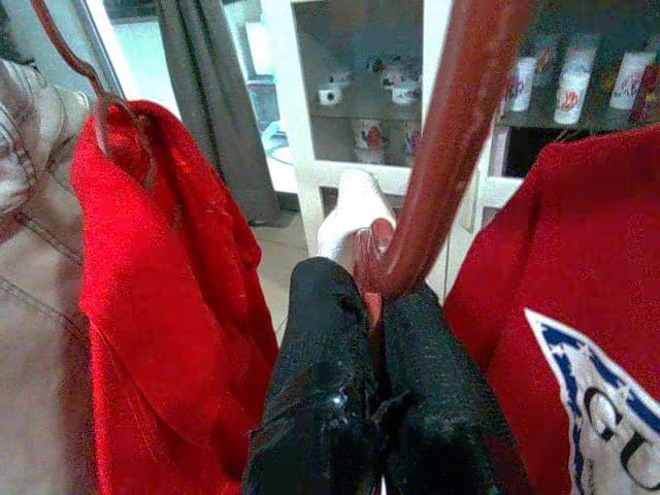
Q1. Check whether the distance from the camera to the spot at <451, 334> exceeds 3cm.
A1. Yes.

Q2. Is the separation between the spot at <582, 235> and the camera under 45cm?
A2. Yes.

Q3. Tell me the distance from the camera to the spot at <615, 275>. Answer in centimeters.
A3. Approximately 22.5cm.

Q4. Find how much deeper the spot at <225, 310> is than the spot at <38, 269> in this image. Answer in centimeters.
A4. Approximately 9.4cm.

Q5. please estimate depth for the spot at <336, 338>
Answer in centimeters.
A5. Approximately 6.5cm.

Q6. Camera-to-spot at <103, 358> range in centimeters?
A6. Approximately 17.1cm.

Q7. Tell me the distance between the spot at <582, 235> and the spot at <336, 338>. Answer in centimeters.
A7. Approximately 22.8cm.

